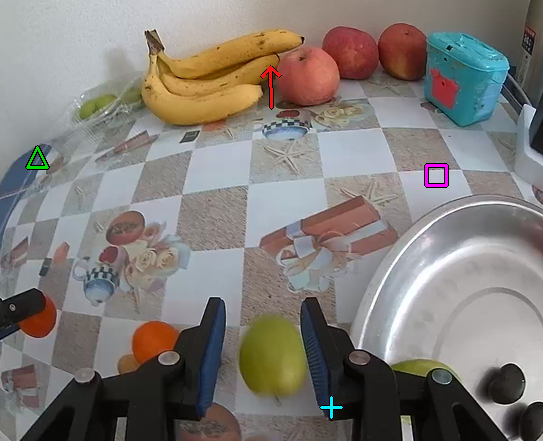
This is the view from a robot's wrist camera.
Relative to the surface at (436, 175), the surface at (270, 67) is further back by 3.9 inches.
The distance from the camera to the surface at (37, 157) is 17.6 inches.
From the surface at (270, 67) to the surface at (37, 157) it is 20.8 inches.
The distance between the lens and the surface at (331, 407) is 2.5 inches.
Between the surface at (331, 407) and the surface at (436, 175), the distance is 8.6 inches.
